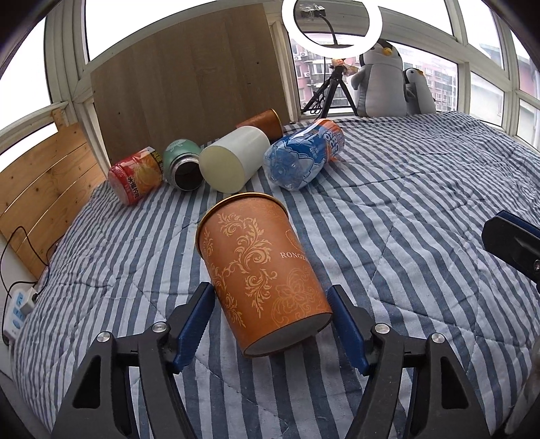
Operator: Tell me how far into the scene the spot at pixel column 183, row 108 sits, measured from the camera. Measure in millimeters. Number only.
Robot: 442
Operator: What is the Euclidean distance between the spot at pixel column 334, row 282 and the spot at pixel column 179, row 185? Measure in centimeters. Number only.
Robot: 24.7
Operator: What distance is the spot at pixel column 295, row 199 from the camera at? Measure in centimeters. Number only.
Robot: 23.6
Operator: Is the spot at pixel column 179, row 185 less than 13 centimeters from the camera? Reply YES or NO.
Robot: NO.
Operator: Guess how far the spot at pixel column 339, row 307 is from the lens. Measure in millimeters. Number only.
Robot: 96
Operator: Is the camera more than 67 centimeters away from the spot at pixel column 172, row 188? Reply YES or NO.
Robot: NO.
